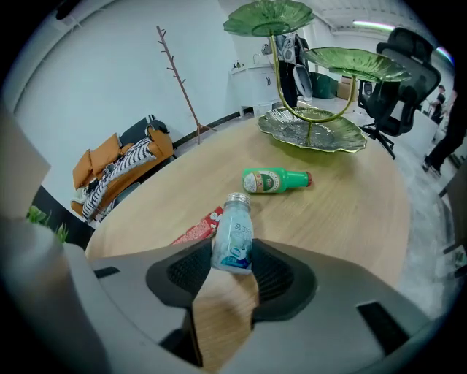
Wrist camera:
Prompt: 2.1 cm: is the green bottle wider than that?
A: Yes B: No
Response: A

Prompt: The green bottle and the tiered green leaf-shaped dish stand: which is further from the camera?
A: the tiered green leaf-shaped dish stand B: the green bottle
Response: A

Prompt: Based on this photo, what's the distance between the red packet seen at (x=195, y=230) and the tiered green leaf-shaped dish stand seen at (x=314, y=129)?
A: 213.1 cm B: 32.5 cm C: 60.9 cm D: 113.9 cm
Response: B

